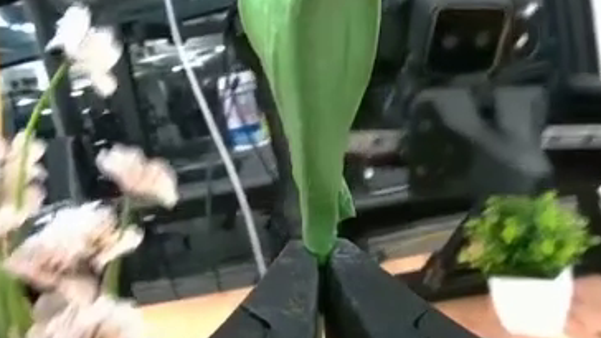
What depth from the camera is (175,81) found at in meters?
1.168

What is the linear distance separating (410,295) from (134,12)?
115.1 centimetres

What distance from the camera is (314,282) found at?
0.084 m

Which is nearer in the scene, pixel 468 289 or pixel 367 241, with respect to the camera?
pixel 468 289

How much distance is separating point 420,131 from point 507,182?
0.056 metres

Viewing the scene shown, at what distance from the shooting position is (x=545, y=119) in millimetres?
321

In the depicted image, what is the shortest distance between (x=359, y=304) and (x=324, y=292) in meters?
0.012

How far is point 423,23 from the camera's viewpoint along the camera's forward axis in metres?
0.317

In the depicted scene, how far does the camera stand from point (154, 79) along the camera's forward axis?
1158mm

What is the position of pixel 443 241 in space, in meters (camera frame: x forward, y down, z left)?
(0.923, 0.124, -0.241)

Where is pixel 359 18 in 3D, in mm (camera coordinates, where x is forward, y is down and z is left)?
(92, -26, -10)

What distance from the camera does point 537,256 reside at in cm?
54.3

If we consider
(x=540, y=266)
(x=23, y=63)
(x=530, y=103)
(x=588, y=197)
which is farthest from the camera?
(x=23, y=63)

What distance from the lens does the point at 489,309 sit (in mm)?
653

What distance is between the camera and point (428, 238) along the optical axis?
950 mm

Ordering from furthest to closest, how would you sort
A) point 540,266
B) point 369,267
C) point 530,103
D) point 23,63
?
1. point 23,63
2. point 540,266
3. point 530,103
4. point 369,267

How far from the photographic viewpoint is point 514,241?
0.547 metres

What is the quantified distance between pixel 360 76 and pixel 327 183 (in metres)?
0.020

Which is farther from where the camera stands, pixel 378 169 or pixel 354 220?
pixel 354 220

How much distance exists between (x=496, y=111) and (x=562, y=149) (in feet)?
0.200

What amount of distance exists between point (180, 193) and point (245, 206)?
14.8 centimetres

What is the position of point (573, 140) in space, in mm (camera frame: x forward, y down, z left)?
(323, -16, -160)
